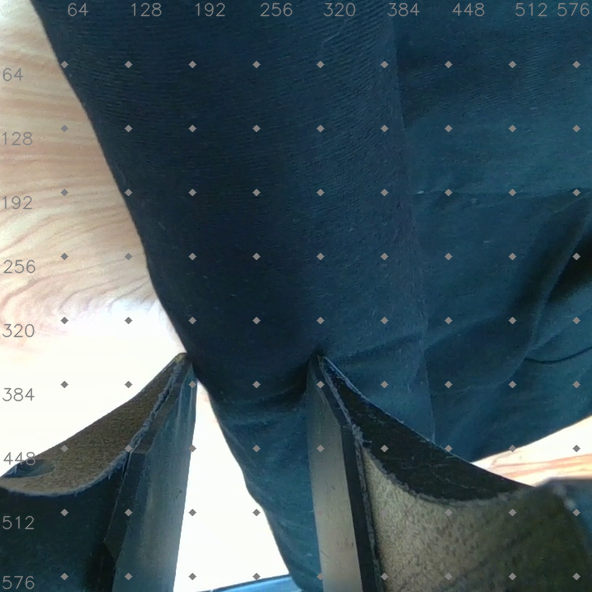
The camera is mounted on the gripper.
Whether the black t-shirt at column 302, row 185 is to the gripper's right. yes
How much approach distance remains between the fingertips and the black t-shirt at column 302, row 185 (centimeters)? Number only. 2.3
